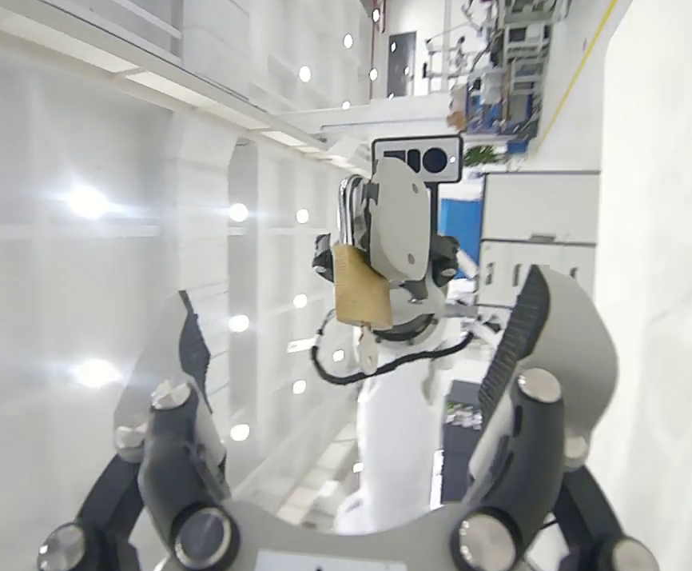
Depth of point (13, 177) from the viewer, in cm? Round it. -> 236 centimetres
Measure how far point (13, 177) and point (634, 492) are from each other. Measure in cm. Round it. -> 333 centimetres
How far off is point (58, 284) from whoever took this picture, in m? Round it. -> 2.70 metres
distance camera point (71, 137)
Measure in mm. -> 2670 millimetres
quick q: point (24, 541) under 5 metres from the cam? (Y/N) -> Y
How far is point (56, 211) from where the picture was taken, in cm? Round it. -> 264 centimetres
